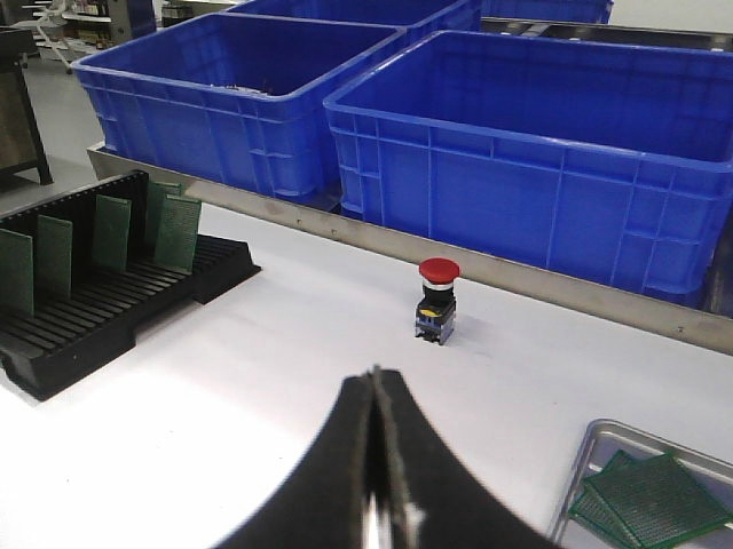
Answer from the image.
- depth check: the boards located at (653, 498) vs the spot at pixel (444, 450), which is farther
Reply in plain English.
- Depth comparison of the boards located at (653, 498) and the spot at pixel (444, 450): the farther is the boards located at (653, 498).
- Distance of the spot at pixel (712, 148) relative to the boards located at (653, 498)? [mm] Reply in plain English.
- The vector from the boards located at (653, 498) to the spot at pixel (712, 148) has a length of 523 mm.
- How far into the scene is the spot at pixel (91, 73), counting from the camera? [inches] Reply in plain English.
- The distance between the lens and the spot at pixel (91, 73) is 32.7 in.
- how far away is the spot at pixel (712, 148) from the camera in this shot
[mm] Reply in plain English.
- The camera sees the spot at pixel (712, 148) at a depth of 729 mm.
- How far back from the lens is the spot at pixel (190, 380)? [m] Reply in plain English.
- The camera sees the spot at pixel (190, 380) at a depth of 0.498 m.
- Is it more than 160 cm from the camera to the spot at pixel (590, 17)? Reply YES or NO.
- YES
